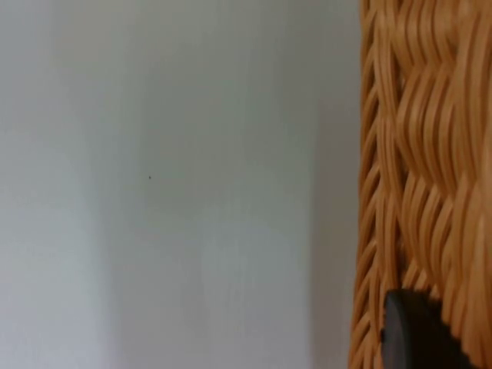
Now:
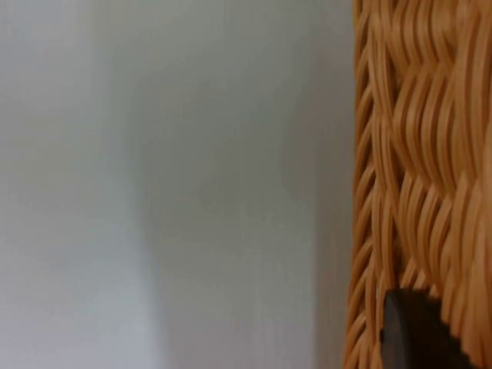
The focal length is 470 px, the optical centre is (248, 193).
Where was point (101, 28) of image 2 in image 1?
out of view
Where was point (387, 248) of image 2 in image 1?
moved
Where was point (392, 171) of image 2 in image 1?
moved
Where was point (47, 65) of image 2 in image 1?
out of view
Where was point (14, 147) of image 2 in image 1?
out of view
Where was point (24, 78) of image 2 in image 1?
out of view
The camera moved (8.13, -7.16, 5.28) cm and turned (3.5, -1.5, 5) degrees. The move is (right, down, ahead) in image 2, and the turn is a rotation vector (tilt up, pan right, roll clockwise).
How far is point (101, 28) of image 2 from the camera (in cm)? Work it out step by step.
Same point in image 1: out of view, so can't triangulate
Depth by eye ≈ 17.4 cm
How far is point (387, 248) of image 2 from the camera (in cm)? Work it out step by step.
Same point in image 1: it moved, so can't triangulate
Depth by eye ≈ 14.9 cm
